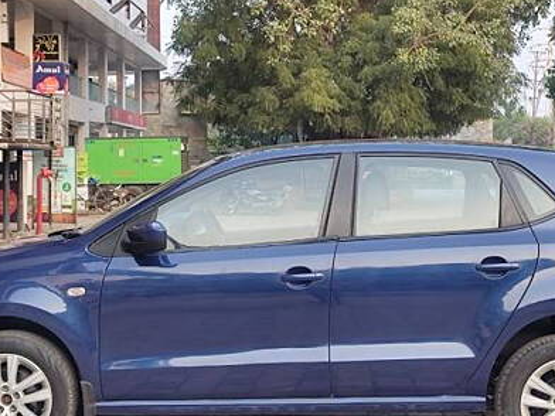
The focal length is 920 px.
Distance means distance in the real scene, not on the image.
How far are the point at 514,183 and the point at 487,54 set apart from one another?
18960 mm

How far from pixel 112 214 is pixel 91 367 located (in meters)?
0.83

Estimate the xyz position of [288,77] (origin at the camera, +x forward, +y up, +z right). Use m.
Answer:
(22.97, 3.28, 0.27)

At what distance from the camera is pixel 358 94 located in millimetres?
23921

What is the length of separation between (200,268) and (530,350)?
5.62 ft

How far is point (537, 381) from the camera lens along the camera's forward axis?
4.67 m

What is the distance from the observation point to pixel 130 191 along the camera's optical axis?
95.0 feet

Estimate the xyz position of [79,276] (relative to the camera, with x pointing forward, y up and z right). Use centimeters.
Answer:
(471, -35, -101)

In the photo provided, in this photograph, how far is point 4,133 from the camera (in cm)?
1842

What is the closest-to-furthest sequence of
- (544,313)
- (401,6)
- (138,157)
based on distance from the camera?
(544,313)
(401,6)
(138,157)

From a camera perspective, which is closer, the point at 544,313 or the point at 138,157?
the point at 544,313

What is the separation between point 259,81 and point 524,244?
2070 cm

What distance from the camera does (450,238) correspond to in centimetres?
477

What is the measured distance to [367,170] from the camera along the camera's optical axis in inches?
194

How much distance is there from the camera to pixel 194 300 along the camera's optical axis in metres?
4.66

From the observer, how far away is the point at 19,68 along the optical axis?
2908cm

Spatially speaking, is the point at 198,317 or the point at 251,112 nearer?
the point at 198,317

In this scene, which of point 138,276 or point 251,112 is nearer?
point 138,276

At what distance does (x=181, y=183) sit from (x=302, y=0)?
61.2 feet

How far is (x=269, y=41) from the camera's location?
23.3m

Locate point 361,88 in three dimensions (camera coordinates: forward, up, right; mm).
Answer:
(23837, 3103, 2184)

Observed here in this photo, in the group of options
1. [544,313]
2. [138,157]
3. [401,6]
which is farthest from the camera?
[138,157]

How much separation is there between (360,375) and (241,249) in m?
0.87
